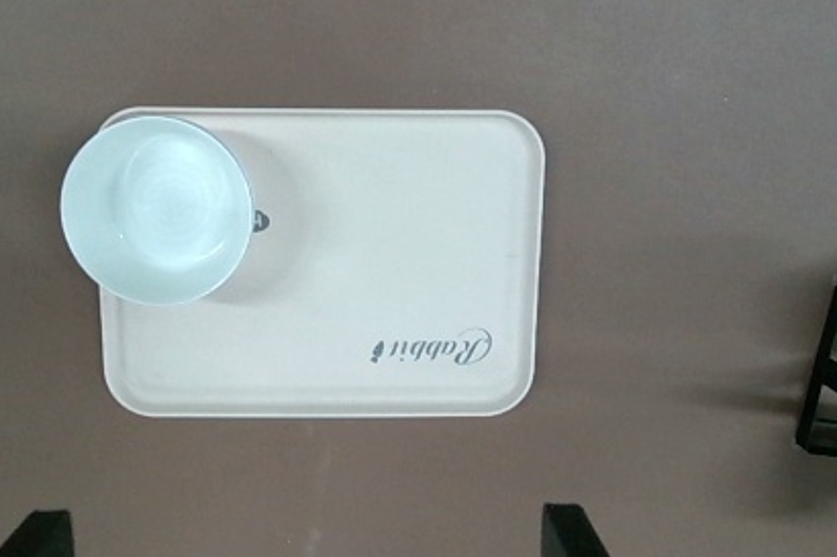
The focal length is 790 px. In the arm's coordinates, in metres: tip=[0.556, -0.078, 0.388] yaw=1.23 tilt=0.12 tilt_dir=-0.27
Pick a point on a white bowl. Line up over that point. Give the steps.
White bowl: pixel (158, 209)
Where the gripper would land: (341, 196)
Gap right in the image: about -0.122 m
Gap up in the image: about -0.003 m
Image right, in the arm's axes = (cos(yaw), sin(yaw)) = (cos(1.23), sin(1.23)) = (0.334, 0.942)
Image up, in the arm's axes = (-sin(yaw), cos(yaw)) = (-0.942, 0.334)
Move = gap right * image right + gap up * image up = -0.122 * (0.334, 0.942) + (-0.003) * (-0.942, 0.334) = (-0.038, -0.116) m
Target = tip + move = (0.556, -0.078) + (-0.038, -0.116) = (0.518, -0.194) m
Length of the move = sqrt((-0.038)^2 + (-0.116)^2) = 0.122 m
Lined up before the move (within 0.02 m)? 0.122 >= 0.02, so no
